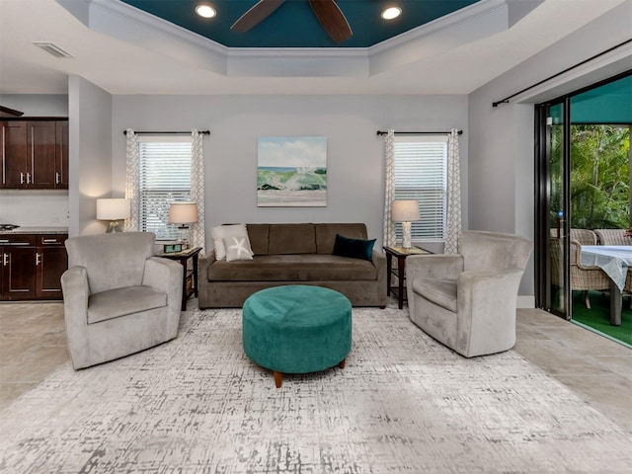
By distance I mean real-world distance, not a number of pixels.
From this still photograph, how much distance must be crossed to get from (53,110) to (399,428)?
19.0ft

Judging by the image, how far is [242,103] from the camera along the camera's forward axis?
4.61 meters

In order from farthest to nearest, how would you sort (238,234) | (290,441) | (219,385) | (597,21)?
(238,234) → (597,21) → (219,385) → (290,441)

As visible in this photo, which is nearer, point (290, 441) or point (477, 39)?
point (290, 441)

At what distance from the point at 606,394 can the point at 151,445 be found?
283 centimetres

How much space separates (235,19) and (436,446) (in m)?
3.91

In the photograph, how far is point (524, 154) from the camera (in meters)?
3.71

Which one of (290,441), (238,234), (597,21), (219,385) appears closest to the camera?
(290,441)

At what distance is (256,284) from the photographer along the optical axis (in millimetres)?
3707

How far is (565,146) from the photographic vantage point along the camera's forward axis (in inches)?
135

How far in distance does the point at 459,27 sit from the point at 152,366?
418 centimetres

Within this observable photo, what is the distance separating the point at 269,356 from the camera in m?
2.17

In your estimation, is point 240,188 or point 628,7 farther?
point 240,188

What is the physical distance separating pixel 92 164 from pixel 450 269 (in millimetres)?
4566

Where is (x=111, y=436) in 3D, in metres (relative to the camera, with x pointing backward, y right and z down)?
(-1.70, -1.10, 1.08)

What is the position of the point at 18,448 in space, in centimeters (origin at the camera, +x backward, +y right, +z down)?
(-161, -152, 108)

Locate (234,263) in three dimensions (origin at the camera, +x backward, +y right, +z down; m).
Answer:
(-3.73, -0.96, 0.31)

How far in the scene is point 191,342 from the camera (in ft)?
9.45

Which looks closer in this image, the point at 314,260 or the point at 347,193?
the point at 314,260

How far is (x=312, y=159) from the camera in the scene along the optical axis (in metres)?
4.64

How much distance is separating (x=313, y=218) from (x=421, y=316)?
223 centimetres

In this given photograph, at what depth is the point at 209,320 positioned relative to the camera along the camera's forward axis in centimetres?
341

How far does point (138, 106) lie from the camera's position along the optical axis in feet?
15.0
